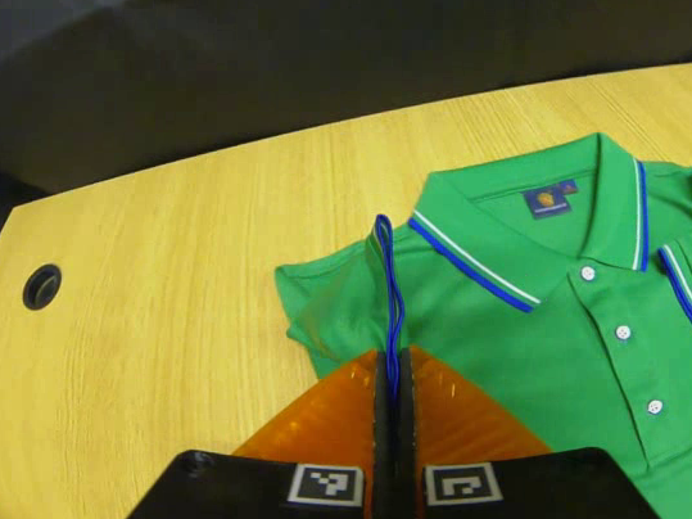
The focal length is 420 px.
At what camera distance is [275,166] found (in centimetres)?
33.6

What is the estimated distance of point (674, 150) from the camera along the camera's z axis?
0.240 metres

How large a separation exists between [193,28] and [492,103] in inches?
10.59

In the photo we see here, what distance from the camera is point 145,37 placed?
10.30 inches

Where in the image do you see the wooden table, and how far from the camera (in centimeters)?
[158,339], 25.6 centimeters

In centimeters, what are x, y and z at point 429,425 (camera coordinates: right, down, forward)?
(2.1, 5.2, 10.2)

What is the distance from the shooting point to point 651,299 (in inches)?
7.24

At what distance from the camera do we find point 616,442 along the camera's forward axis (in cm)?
15.0

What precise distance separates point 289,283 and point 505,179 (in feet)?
0.538

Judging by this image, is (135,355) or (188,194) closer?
(135,355)

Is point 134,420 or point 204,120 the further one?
point 204,120

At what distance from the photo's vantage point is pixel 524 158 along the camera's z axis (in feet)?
0.867

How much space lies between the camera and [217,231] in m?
0.304

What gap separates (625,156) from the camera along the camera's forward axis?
23.4cm

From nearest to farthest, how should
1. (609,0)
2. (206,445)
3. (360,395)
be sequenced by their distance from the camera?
(360,395) < (206,445) < (609,0)

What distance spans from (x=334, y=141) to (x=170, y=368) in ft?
0.788

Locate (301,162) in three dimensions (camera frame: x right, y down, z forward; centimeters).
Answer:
(-3.8, -9.0, 33.1)

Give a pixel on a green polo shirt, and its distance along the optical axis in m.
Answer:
(609, 339), 0.181 m

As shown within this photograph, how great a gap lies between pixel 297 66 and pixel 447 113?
5.46 inches
